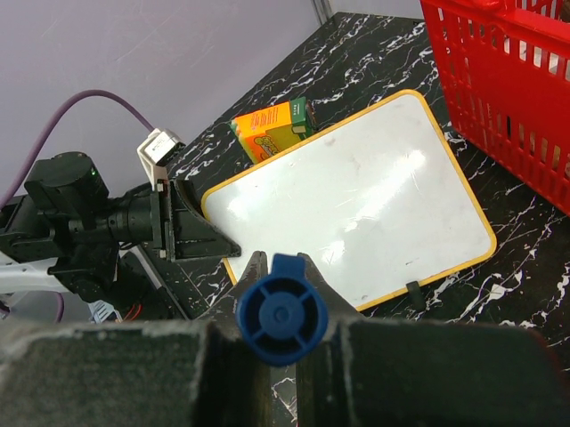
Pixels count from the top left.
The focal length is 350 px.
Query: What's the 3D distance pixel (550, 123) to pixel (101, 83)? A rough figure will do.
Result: About 29 in
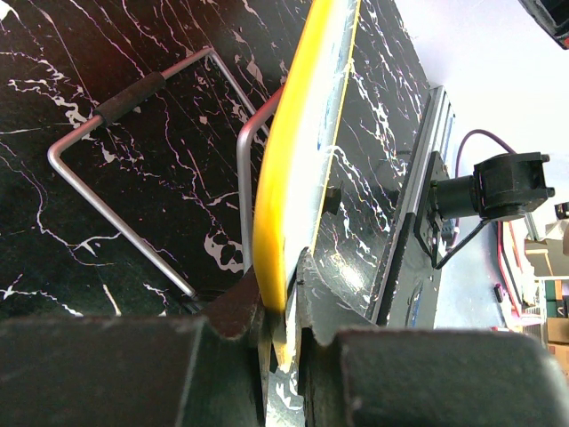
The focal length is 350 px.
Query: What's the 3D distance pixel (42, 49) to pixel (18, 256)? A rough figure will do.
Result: About 4 in
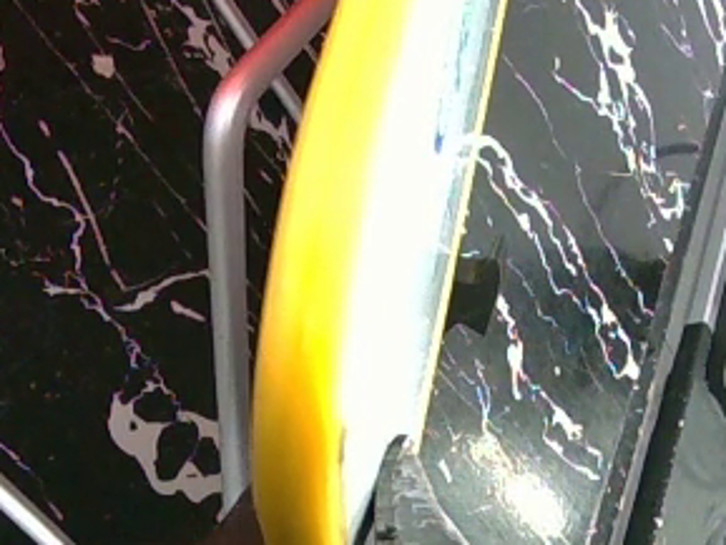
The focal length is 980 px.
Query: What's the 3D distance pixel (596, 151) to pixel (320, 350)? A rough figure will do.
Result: About 16 in
